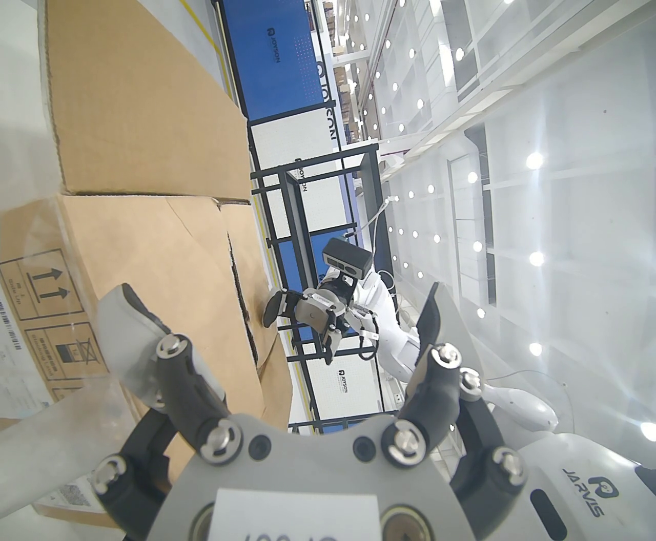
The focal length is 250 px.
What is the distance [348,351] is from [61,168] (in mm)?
1045

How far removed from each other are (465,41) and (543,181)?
2402 millimetres

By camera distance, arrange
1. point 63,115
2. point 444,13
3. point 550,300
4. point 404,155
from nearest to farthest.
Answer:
point 63,115 → point 444,13 → point 550,300 → point 404,155

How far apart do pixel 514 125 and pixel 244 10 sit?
3.940 meters

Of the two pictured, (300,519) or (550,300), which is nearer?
(300,519)

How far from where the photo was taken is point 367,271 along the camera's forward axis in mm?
339

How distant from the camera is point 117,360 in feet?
0.245

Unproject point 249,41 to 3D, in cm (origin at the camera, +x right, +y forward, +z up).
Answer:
(-74.4, 269.1, 272.0)

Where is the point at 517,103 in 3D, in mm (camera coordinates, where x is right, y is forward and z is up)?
(2971, 3298, 2498)

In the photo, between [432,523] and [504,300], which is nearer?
[432,523]

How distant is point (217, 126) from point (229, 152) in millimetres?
37

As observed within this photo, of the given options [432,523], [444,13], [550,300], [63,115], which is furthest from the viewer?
[550,300]

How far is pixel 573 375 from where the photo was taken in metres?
3.559

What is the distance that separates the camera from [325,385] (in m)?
3.618

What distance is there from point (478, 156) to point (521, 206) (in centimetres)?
111.4

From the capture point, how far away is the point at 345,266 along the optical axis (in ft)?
1.121

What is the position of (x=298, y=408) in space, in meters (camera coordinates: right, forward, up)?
(-0.211, 3.338, -1.835)

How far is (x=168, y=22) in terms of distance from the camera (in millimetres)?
1637

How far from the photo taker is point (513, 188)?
3650 mm

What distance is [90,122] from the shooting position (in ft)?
0.387

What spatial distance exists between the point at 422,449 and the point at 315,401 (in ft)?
13.418

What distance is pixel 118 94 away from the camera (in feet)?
0.436

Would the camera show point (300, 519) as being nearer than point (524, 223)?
Yes
